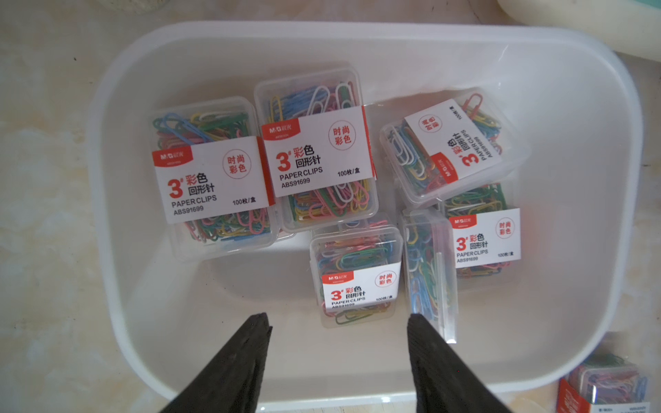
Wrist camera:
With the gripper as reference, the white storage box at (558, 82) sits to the right.
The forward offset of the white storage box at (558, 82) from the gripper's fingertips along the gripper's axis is 6.7 centimetres.
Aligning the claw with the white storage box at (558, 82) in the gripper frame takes 11.5 centimetres to the right and 8.5 centimetres up.
